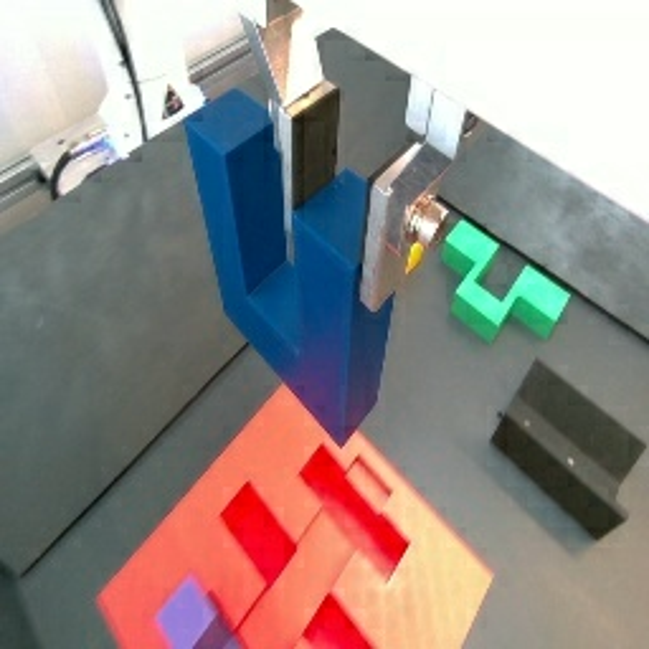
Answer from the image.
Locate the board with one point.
<191, 546>

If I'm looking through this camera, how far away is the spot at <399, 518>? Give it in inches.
14

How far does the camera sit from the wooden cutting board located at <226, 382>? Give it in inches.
not in frame

